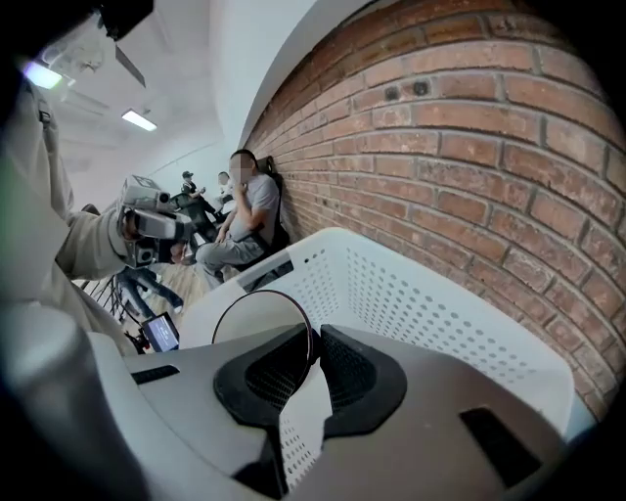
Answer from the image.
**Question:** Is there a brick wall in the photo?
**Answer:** Yes, there is a brick wall on the right side.

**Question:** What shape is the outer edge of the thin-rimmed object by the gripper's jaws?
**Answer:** Its outer edge is round.

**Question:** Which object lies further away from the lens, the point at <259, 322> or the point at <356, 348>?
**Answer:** The point at <259, 322>.

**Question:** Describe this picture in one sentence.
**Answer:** A fisheye view from a gripper shows a white perforated plastic basket beside a red brick wall, with a round-edged object at the gripper's dark jaws and people sitting in the background.

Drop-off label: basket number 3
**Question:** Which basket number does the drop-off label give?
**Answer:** The label gives basket number 3.

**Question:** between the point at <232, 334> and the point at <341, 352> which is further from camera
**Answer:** The point at <232, 334>.

